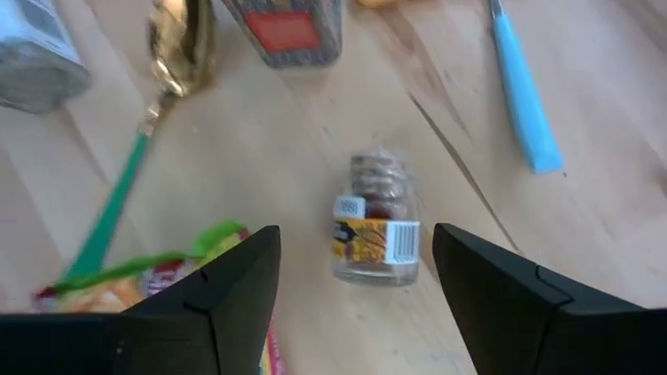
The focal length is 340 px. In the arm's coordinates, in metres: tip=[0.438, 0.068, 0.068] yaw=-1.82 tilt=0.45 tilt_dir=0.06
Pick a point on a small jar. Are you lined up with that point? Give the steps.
Small jar: pixel (375, 234)
Going straight down, the gripper lands at: (369, 235)
Offset right in the image ≈ 0.002 m
Offset up in the image ≈ 0.000 m
Image right, in the arm's axes = (cos(yaw), sin(yaw)) = (cos(-1.82), sin(-1.82)) = (-0.247, -0.969)
Image up, in the arm's axes = (-sin(yaw), cos(yaw)) = (0.969, -0.247)
Move = offset right × image right + offset up × image up = 0.002 × (-0.247, -0.969) + 0.000 × (0.969, -0.247) = (0.000, -0.002) m
New position = tip + move = (0.438, 0.068) + (0.000, -0.002) = (0.438, 0.066) m
Length of the move = √(0.000² + (-0.002)²) = 0.002 m
Lined up (within 0.02 m)? 0.002 < 0.02, so yes
